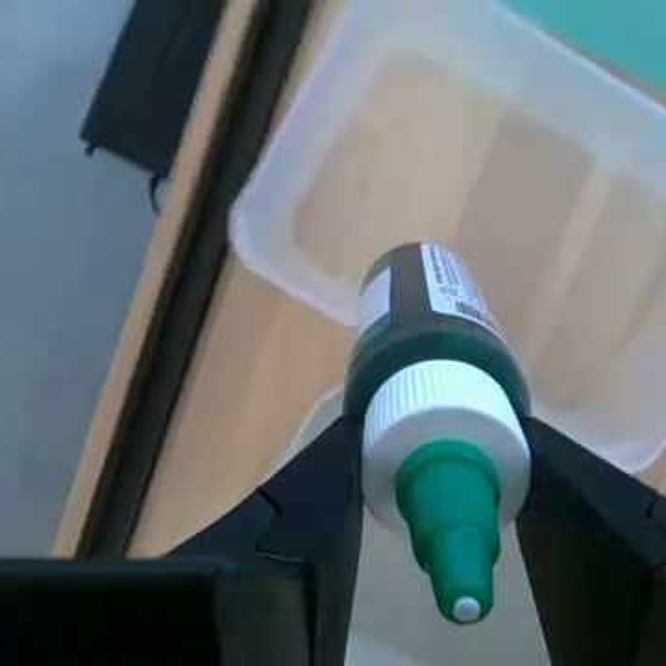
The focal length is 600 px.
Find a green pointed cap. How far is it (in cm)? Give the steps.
Pixel: (444, 480)
Endpoints: (447, 441), (447, 618)
Apparent size = 618 - 441 = 177 px
Actual size ≈ 2.3 cm
Distance = focal length * actual size / apparent size = 600 * 2.3 / 177 = 7.8 cm
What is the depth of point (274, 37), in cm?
26.8
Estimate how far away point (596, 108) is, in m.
0.273
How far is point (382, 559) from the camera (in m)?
0.300
